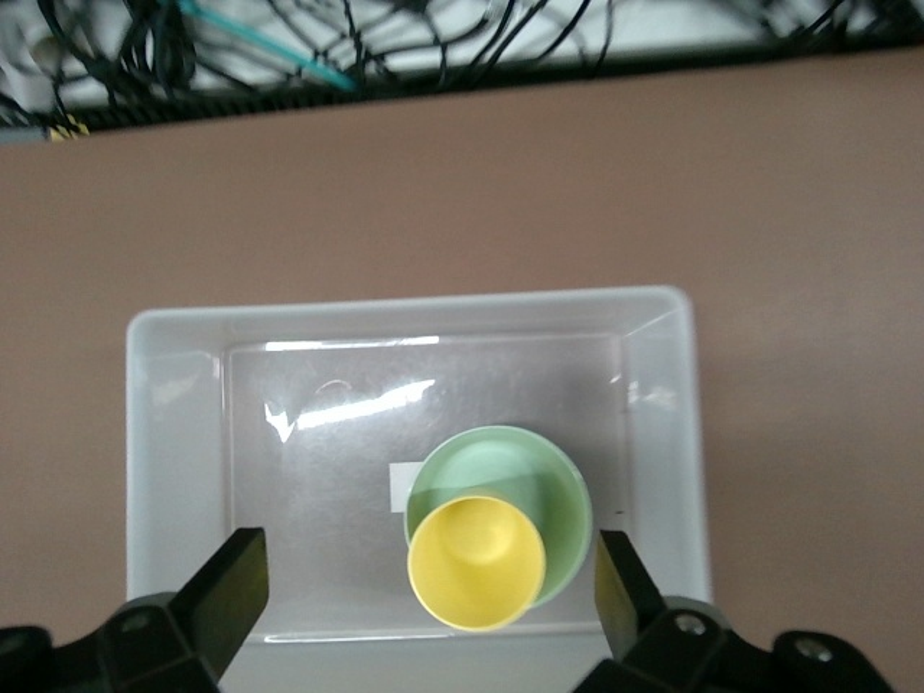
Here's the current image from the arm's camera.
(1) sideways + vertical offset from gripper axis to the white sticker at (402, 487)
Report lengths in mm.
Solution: Shift 37 millimetres left and 57 millimetres down.
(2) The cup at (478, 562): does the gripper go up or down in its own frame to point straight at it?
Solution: Move down.
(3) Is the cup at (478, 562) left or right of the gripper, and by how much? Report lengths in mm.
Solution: It comes to 17 millimetres right.
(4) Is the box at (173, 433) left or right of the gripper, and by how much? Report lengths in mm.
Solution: It comes to 177 millimetres left.
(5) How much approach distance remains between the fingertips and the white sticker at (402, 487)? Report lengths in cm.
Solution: About 23.9 centimetres along the axis.
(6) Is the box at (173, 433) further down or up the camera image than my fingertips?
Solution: In the camera image, the box at (173, 433) appears further up.
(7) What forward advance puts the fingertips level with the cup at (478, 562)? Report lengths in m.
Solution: Something like 0.176 metres.
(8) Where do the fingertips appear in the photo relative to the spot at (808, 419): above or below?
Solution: In the photo, the fingertips are below the spot at (808, 419).
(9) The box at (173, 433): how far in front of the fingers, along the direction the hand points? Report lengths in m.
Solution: 0.191 metres ahead.
